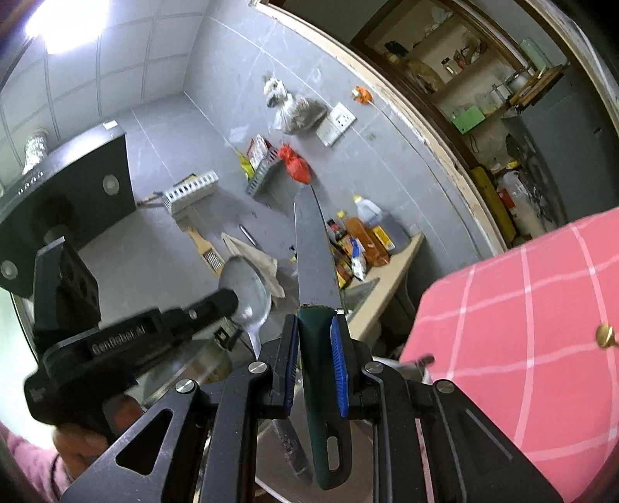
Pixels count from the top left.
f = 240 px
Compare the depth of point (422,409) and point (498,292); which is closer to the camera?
Point (422,409).

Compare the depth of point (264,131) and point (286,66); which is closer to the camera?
Point (286,66).

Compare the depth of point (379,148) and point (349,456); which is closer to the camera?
Point (349,456).

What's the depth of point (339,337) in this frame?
98 millimetres.

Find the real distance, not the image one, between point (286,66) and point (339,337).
1006 millimetres.

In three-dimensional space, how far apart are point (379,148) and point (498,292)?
635 millimetres.

